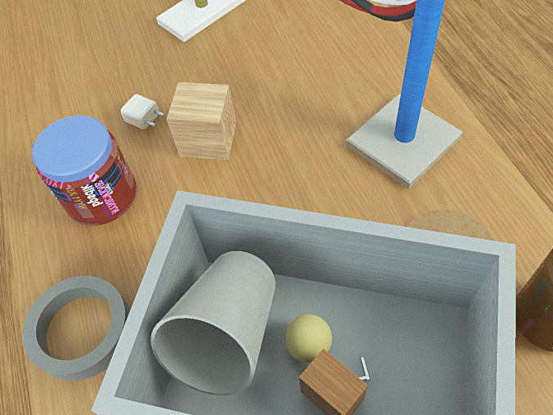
distance camera the plug at (140, 112)
In meters, please. ~0.70 m.
Estimate how far the ball at (308, 337) lies from the jar at (85, 170) in the physical scene. In meters, please. ~0.28 m.
Please tell me whether the jar at (85, 170) or point (126, 16) is farther from the camera. Point (126, 16).
Can you tell how far the ball at (308, 337) is from the camera (meters)? ~0.50 m.
How far is the plug at (140, 112) away from point (126, 16) (meters)? ~0.23 m.
Point (430, 391): more than 0.2 m from the lens or not? Yes.
What's the camera depth reading for point (57, 347) (meters)? ~0.56 m.
